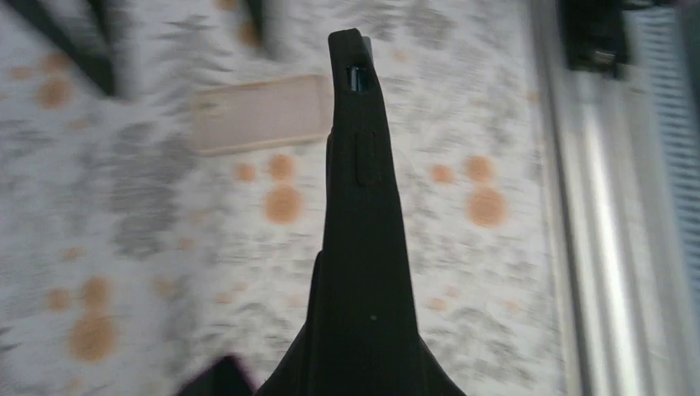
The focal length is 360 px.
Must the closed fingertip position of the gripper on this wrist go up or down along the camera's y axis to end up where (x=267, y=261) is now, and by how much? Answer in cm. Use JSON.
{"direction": "down", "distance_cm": 2.8}

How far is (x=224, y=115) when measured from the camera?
390mm

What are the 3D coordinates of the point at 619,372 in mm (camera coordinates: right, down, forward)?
(235, 154, 310)

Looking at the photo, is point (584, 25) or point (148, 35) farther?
point (148, 35)

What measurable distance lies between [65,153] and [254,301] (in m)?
0.270

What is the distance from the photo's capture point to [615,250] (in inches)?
13.19

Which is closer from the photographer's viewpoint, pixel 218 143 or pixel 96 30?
pixel 96 30

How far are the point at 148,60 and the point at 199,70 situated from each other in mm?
65

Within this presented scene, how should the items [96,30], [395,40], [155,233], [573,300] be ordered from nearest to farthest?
1. [96,30]
2. [573,300]
3. [155,233]
4. [395,40]

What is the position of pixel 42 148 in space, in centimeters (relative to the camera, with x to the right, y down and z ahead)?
(-34.2, -5.3, 39.1)

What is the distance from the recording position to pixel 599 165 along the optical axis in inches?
14.00

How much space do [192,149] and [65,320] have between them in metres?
0.207

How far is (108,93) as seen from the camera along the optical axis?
183 millimetres

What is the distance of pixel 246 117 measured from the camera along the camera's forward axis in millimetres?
389

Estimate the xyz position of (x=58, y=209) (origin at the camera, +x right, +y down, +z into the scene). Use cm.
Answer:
(-31.0, 1.3, 37.3)

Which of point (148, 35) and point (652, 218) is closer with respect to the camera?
point (652, 218)

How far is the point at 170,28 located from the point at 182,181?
19.4 centimetres

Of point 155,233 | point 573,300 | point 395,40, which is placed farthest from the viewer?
point 395,40

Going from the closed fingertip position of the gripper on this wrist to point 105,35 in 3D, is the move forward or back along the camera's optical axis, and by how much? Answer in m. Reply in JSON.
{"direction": "forward", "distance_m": 0.093}

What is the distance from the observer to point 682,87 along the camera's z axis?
0.369 metres

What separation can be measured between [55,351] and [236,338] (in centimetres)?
17.6

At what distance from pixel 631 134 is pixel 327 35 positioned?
1.115 feet

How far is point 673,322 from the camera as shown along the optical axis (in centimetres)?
31.7

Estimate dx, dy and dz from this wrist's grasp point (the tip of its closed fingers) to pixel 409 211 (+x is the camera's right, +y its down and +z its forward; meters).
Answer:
(0.055, -0.020, 0.261)

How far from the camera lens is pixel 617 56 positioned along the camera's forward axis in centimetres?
37.3

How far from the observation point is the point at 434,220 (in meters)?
0.353

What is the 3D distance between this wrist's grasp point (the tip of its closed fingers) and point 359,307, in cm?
4.2
